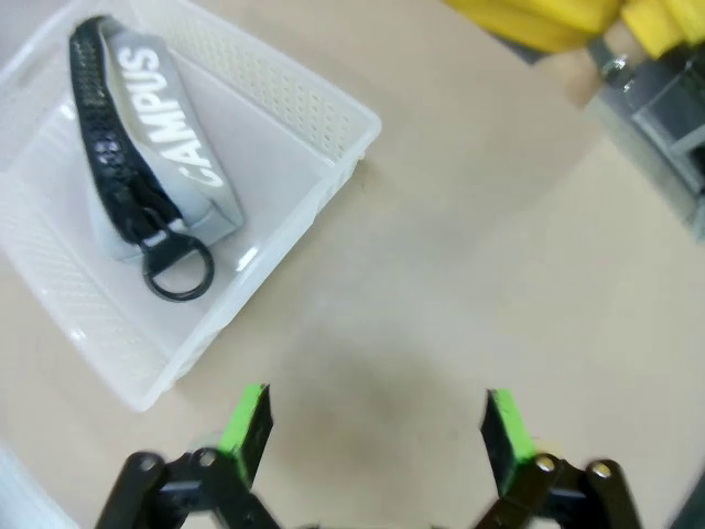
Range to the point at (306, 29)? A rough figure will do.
31 cm
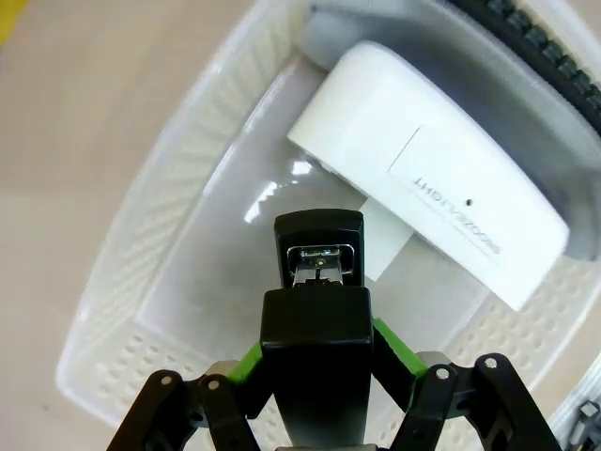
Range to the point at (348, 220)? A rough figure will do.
12 cm
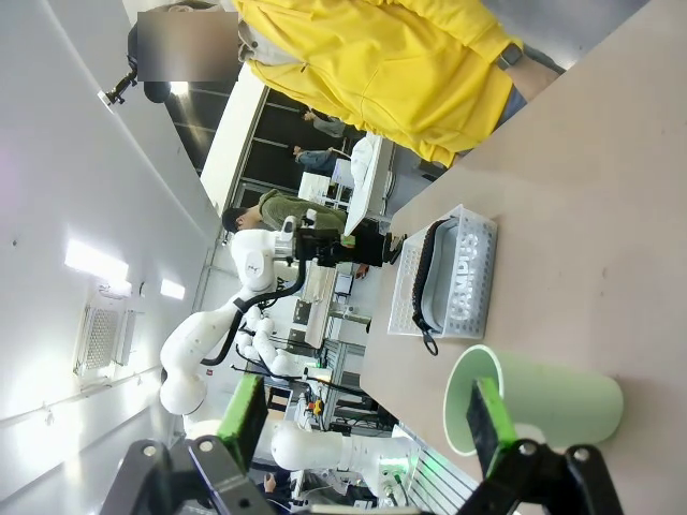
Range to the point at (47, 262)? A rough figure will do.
185 cm
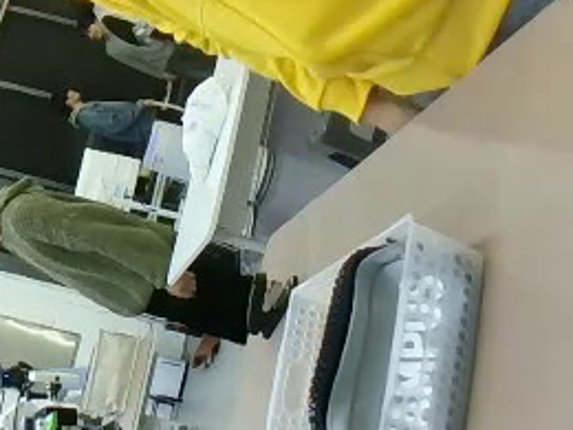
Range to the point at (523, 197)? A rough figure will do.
60 cm
